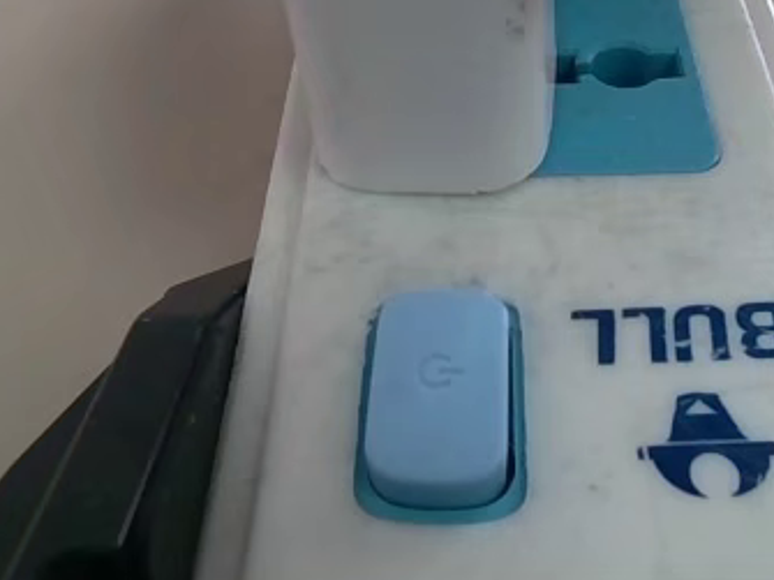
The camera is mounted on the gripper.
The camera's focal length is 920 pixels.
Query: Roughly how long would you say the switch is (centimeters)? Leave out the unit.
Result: 1.8
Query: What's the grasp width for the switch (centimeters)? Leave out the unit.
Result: 1.1
